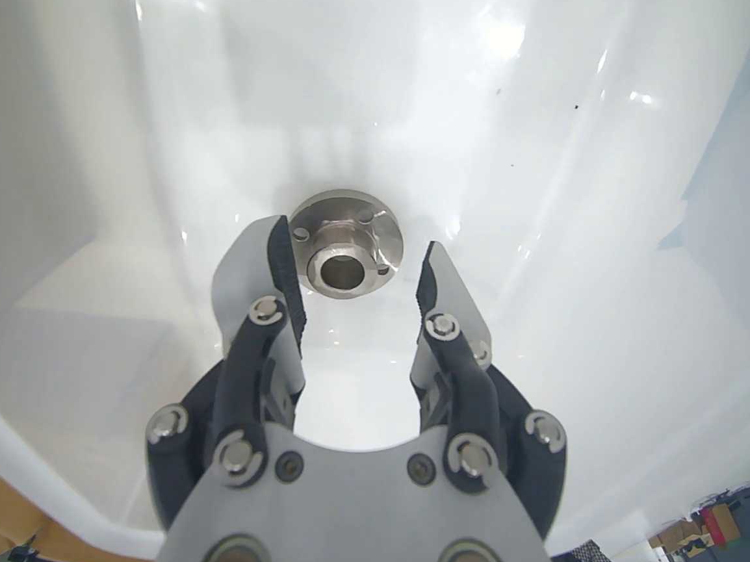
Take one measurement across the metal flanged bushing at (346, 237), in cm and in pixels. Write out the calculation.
Real size ≈ 4.6 cm
Endpoints: (338, 190), (356, 297)
Apparent size = √((356 − 338)² + (297 − 190)²) = 109 px
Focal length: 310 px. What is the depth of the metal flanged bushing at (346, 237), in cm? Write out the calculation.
Depth = focal length × real size / apparent size = 310 × 4.6 / 109 = 13.1 cm
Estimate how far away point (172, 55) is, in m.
0.107
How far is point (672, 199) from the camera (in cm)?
13.7
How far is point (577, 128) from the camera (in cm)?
12.3
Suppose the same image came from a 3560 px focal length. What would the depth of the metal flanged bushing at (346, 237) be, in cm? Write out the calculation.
Depth = focal length × real size / apparent size = 3560 × 4.6 / 109 = 150.2 cm
